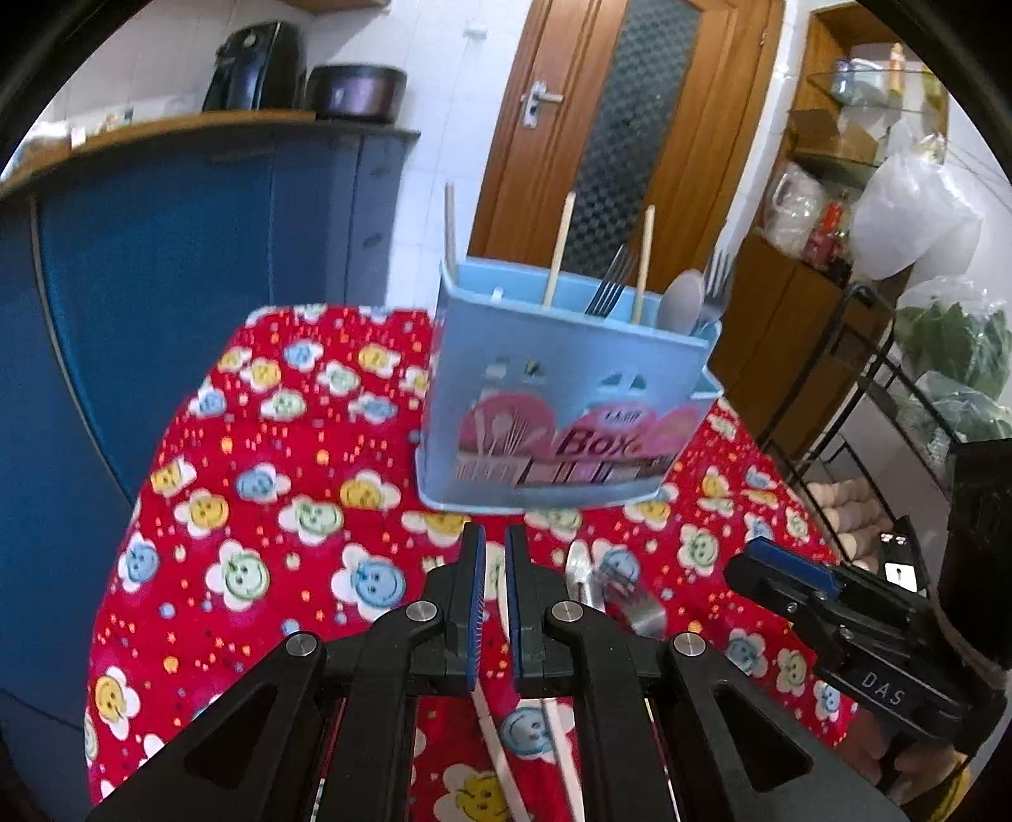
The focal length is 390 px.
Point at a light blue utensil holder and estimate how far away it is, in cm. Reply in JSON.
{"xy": [518, 369], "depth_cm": 18.3}
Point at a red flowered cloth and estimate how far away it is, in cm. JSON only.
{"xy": [279, 515], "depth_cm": 19.8}
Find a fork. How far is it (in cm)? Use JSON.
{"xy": [718, 278], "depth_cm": 22.5}
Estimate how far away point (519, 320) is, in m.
0.166
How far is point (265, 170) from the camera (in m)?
0.472
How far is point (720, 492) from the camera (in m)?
0.318
